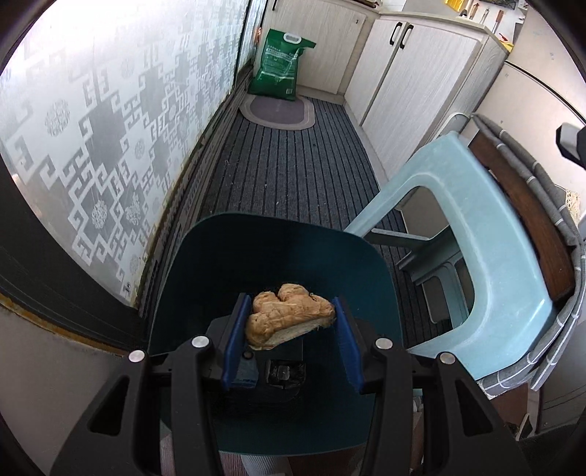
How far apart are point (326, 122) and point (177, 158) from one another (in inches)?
34.37

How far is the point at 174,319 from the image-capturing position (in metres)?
0.187

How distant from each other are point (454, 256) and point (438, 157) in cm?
36.6

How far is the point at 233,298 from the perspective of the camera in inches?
15.29

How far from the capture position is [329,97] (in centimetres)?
119.8

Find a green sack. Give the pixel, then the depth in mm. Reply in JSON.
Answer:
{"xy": [281, 66], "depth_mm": 929}

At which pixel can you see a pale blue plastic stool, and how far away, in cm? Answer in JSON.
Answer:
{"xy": [472, 256], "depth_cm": 15.0}

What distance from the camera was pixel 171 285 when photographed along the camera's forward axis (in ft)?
0.581

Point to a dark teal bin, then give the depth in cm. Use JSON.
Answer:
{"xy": [271, 278], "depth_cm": 33.2}

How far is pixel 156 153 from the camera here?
0.287m

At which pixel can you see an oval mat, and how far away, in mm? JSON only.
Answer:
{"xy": [278, 111], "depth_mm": 973}

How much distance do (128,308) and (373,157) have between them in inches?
37.60

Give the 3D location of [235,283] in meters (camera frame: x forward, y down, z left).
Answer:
(0.341, 0.064, 0.086)

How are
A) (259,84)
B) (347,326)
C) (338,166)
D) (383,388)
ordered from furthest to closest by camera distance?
1. (259,84)
2. (338,166)
3. (347,326)
4. (383,388)

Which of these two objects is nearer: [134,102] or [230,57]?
[134,102]

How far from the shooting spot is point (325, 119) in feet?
3.422

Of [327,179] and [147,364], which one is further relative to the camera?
[327,179]

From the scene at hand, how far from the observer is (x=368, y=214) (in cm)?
32.1

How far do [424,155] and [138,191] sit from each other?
0.372 metres

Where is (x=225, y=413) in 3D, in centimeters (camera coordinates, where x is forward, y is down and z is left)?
(31.4, 31.4, 12.1)

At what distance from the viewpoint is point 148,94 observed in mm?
200
